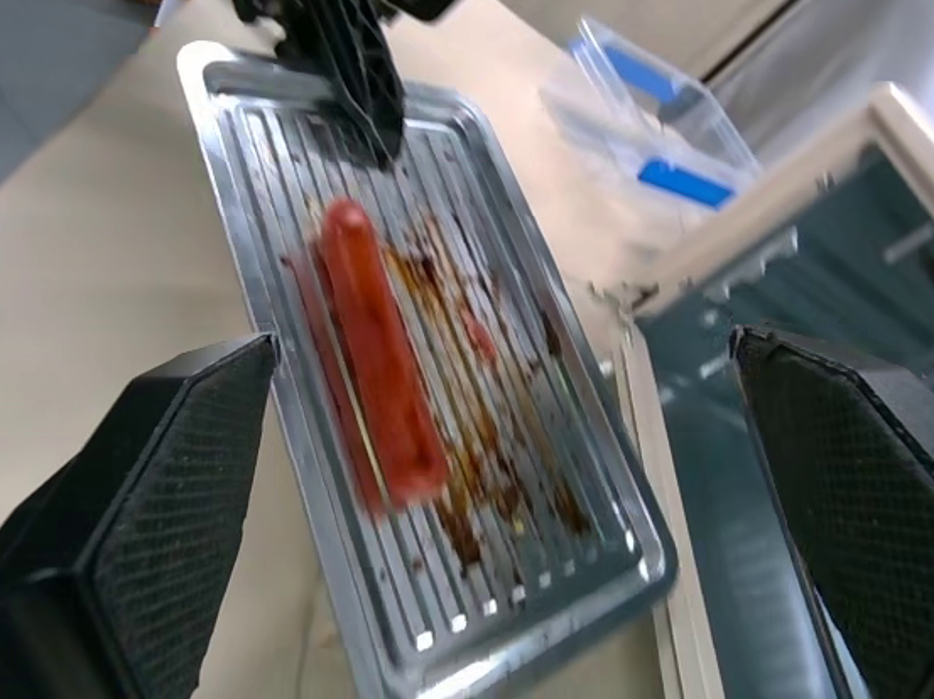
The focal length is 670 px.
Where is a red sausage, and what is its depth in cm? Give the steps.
Position in the image: (382, 360)
Edges: (333, 204), (423, 499)
Size in the image = √((423 - 333)² + (499 - 204)²) = 308 px
Physical size ≈ 10.1 cm
Distance = focal length · physical size / size in the image = 670 · 10.1 / 308 = 22.0 cm
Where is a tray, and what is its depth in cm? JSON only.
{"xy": [468, 591], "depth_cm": 20.7}
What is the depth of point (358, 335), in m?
0.214
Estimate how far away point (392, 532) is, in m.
0.200
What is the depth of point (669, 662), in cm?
24.6
